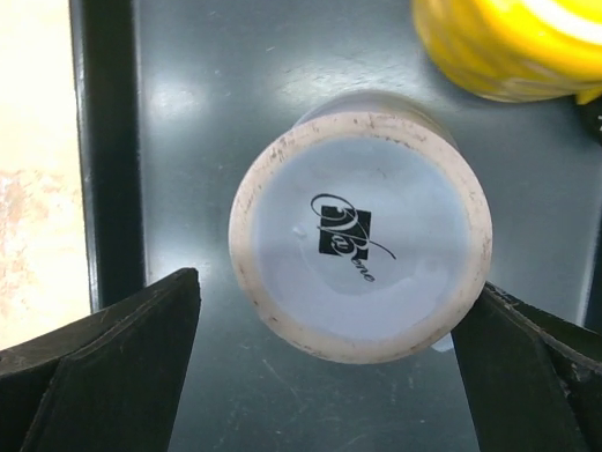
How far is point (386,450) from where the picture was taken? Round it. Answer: Around 9 in.
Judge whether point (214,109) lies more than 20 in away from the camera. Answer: nope
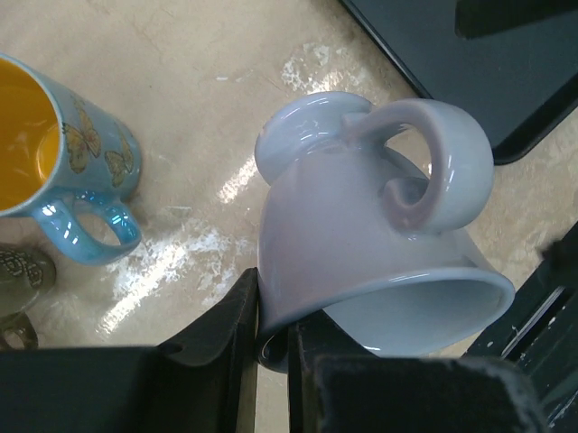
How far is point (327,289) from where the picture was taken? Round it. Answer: Around 4 in.
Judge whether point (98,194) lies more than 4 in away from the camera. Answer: yep
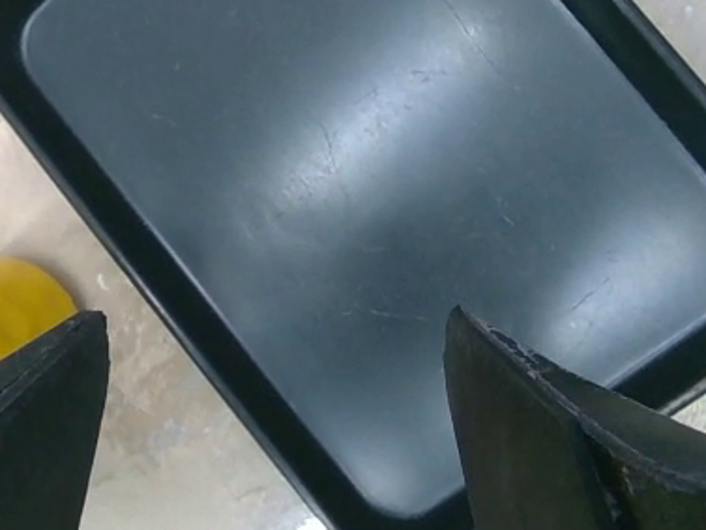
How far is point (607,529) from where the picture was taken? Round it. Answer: Around 3 in.
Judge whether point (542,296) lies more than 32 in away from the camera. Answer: nope
